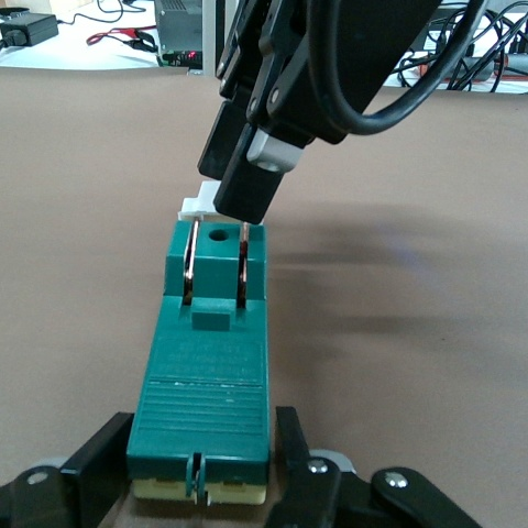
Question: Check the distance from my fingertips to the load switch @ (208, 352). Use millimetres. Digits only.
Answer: 37

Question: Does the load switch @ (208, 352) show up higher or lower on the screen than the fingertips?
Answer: higher

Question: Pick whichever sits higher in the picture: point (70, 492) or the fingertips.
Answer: the fingertips

